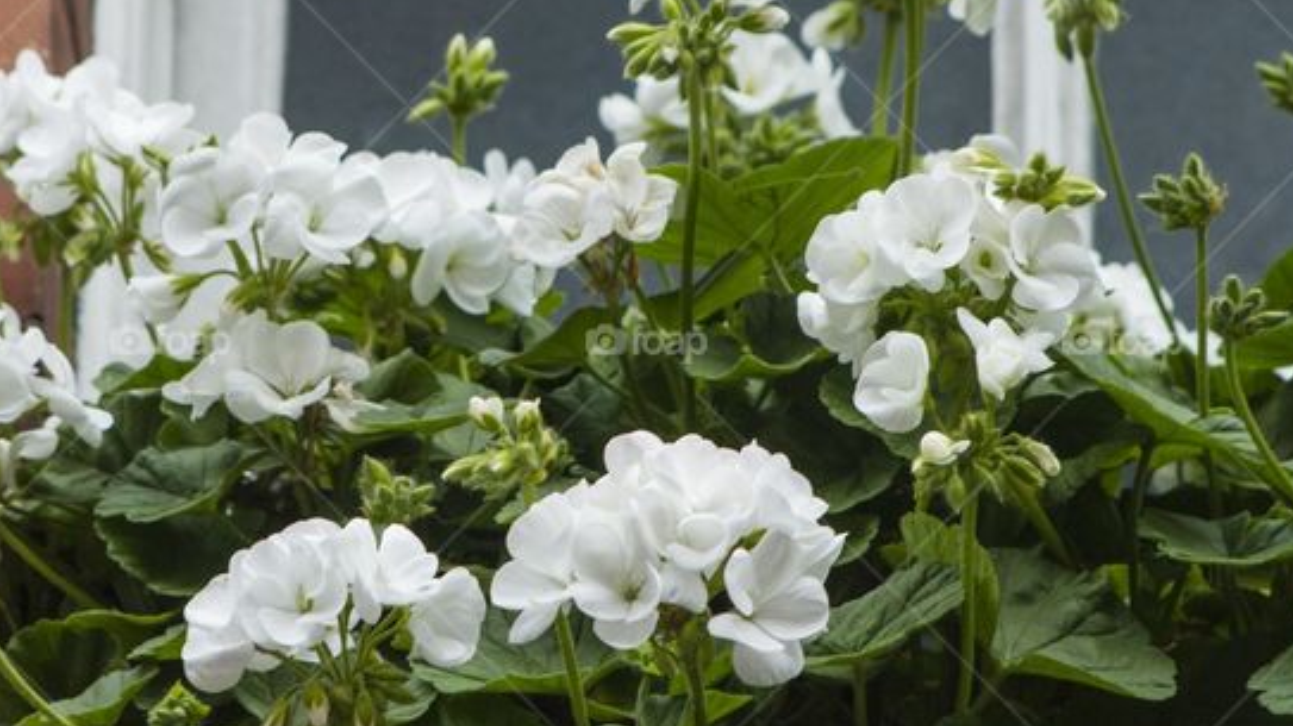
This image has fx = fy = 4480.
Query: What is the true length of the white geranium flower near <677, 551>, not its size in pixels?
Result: Roughly 0.10 m.
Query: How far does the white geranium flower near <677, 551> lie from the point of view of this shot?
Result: Roughly 1.36 m.
